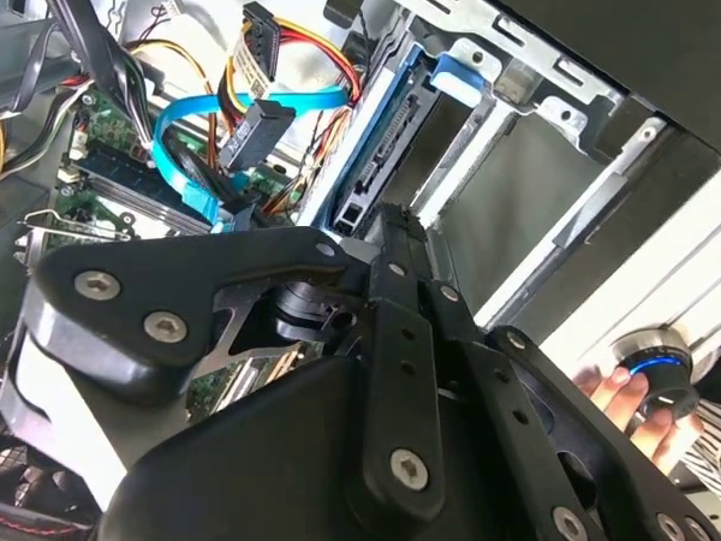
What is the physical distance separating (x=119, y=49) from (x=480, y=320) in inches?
7.77

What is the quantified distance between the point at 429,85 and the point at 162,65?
0.21 m

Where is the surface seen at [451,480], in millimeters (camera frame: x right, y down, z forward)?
(14, 32, 73)

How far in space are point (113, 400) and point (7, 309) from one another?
1.259 ft

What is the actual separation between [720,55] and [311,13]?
220 millimetres

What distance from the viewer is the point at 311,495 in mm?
61

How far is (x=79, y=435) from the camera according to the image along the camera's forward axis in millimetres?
66

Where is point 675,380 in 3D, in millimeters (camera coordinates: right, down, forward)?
(255, 89, 382)

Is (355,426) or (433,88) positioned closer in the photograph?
(355,426)

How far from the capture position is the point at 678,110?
5.43 inches

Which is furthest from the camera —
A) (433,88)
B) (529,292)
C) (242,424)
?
(529,292)

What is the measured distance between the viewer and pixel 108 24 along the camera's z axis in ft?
0.76

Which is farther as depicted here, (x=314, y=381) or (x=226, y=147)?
(x=226, y=147)

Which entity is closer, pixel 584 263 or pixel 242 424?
pixel 242 424

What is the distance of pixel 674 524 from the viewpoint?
0.08 m

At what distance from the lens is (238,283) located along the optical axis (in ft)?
0.30

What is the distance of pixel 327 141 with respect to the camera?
0.25 metres

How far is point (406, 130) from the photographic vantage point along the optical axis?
0.17 metres

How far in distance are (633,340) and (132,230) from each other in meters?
0.41

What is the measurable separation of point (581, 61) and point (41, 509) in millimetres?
392

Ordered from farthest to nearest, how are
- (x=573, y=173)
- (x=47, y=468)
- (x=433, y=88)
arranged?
(x=47, y=468), (x=573, y=173), (x=433, y=88)

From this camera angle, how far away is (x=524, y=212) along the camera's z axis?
238 millimetres

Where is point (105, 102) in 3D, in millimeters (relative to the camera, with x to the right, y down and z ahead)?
(-162, -107, 299)
